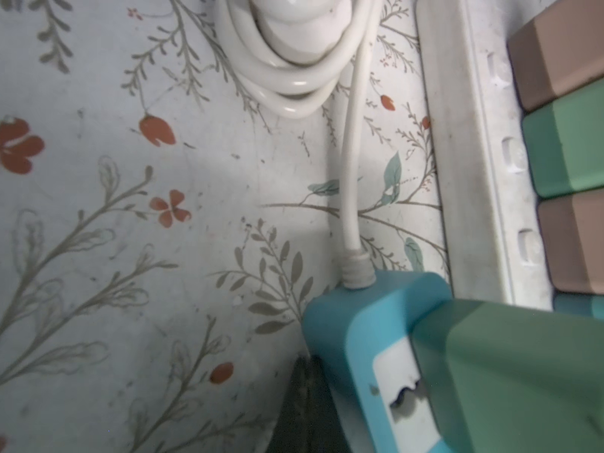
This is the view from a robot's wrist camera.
I'm trying to figure out if point (486, 406) or point (226, 231) is closer to the camera. Which? Answer in a sentence.
=> That's point (486, 406).
How far is point (236, 243) from me, looking through this camera (cm)? Answer in a sentence.
=> That's 9.6 cm.
Estimate how far point (363, 201) lies from point (555, 17) in the physical scene. (Unit: cm) Tell me briefly.
=> Roughly 11.7 cm.
At what distance from the camera does point (493, 346) appear (cm)? Answer in a sentence.
=> I'd estimate 6.1 cm.
Range to point (555, 17) (cm)? Tell me briefly.
=> Roughly 11.4 cm.
